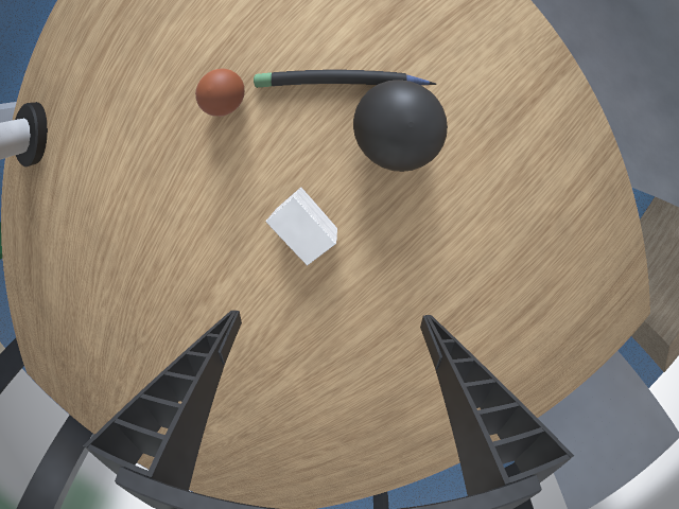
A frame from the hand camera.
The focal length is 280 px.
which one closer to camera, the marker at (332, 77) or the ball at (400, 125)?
The ball.
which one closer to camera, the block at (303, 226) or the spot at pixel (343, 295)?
The block at (303, 226).
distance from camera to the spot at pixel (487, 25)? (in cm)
16.4 centimeters.
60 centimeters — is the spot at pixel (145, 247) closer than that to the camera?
Yes.
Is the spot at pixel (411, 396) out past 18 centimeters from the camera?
Yes.
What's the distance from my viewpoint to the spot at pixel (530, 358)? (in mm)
325 millimeters.
